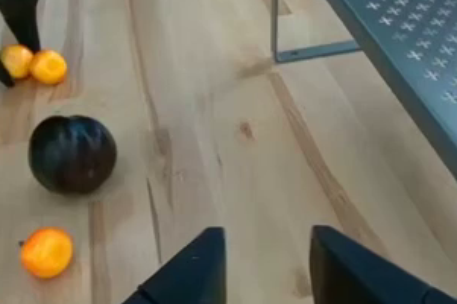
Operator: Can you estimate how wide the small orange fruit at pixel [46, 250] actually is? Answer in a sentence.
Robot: My estimate is 30 mm.
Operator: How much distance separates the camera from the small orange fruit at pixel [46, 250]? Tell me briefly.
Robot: Roughly 302 mm from the viewpoint.
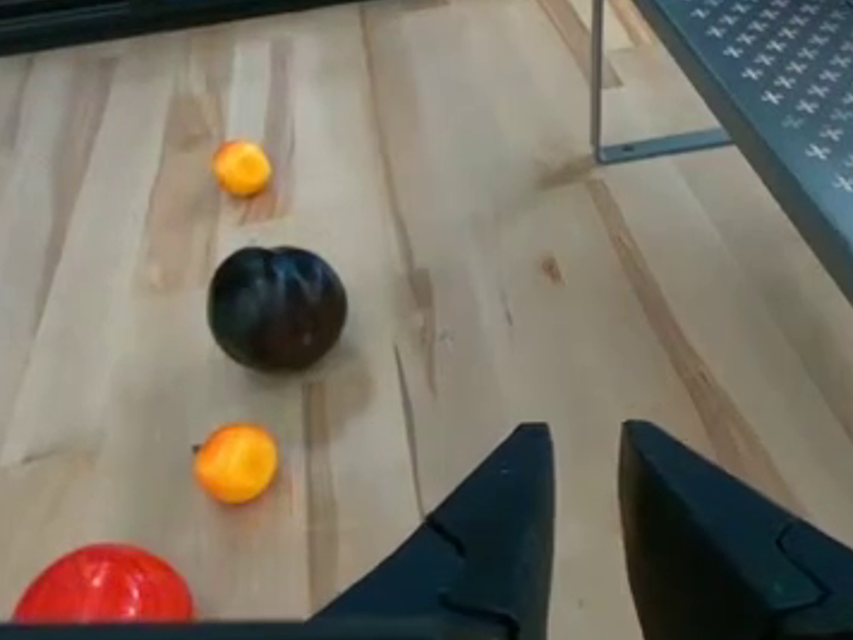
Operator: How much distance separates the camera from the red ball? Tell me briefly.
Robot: Roughly 247 mm from the viewpoint.
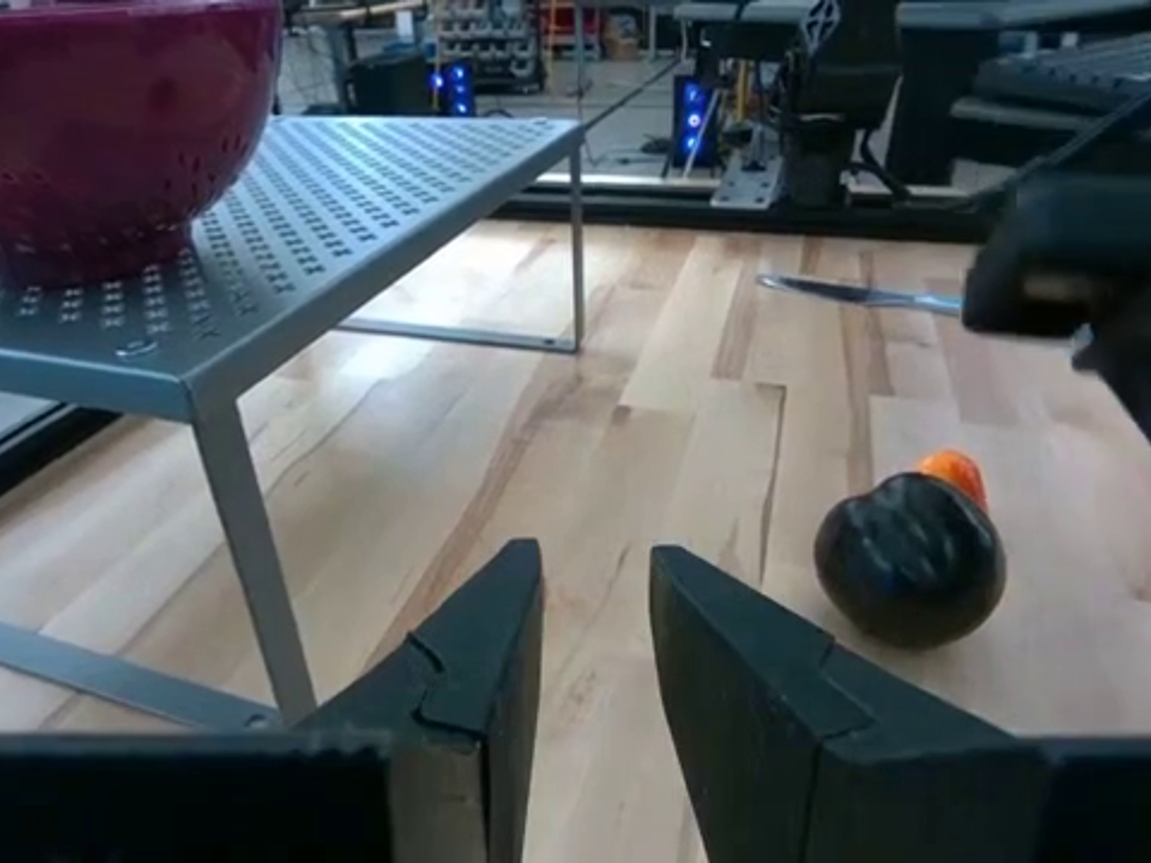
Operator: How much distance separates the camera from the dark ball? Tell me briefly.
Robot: Roughly 246 mm from the viewpoint.
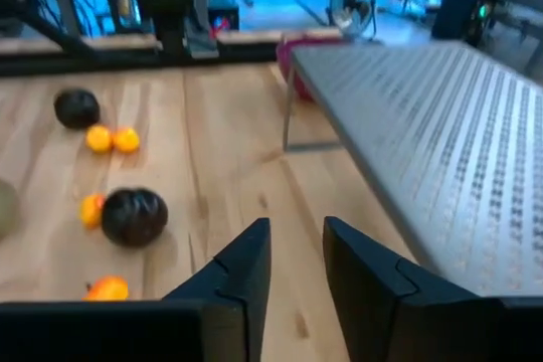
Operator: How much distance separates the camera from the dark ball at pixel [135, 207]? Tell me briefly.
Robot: Roughly 290 mm from the viewpoint.
